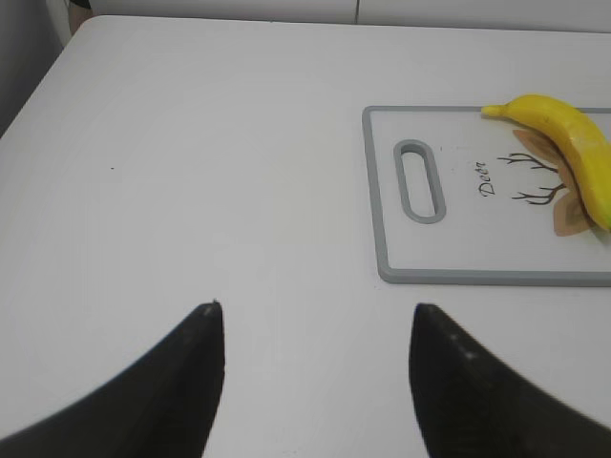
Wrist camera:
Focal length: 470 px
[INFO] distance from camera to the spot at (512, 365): 35cm.
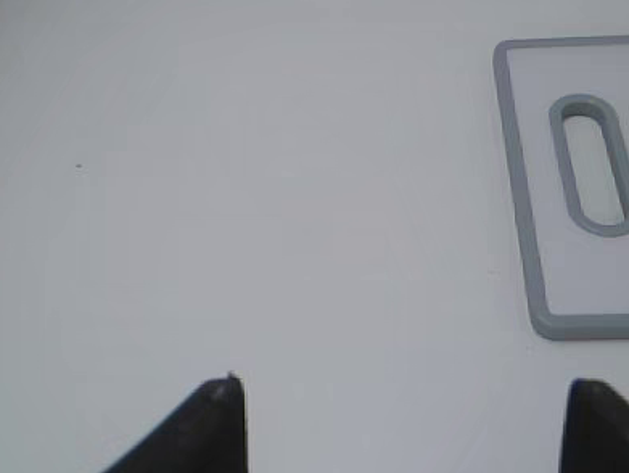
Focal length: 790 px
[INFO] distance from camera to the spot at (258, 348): 39cm.
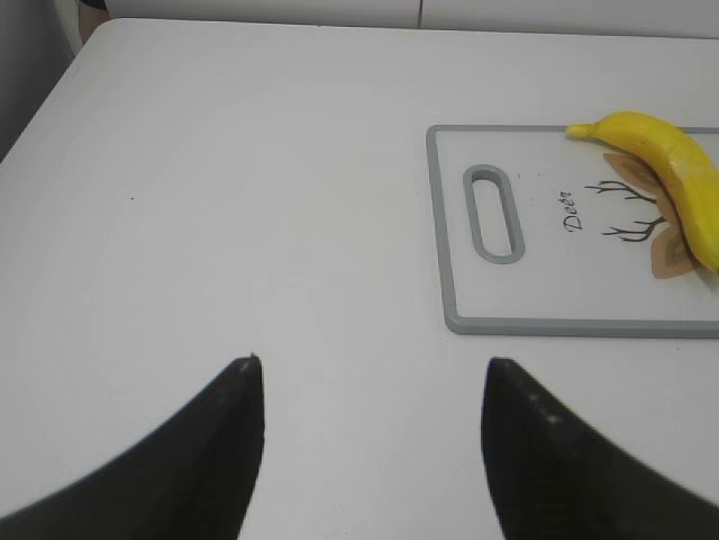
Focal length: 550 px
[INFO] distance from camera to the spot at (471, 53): 63cm.
